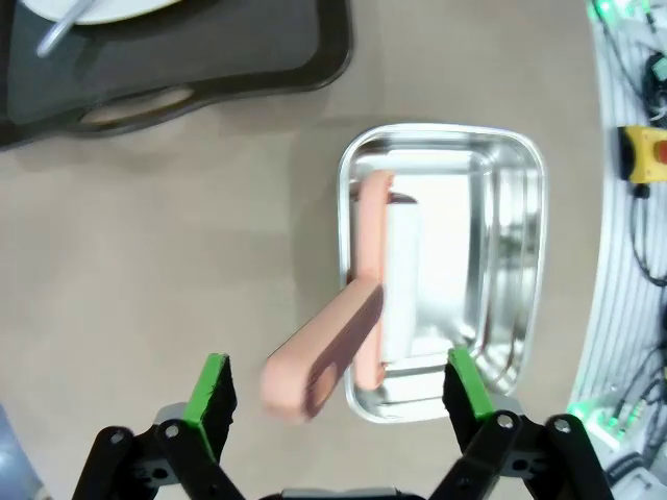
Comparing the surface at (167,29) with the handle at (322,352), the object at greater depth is the surface at (167,29).
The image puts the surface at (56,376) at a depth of 25.8 cm.
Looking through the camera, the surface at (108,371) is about 26.2 cm away.
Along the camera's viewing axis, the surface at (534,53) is 23.9 cm out.
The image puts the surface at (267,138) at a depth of 23.7 cm.
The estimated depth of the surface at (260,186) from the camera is 24.3 cm.
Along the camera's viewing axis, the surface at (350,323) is 15.1 cm out.
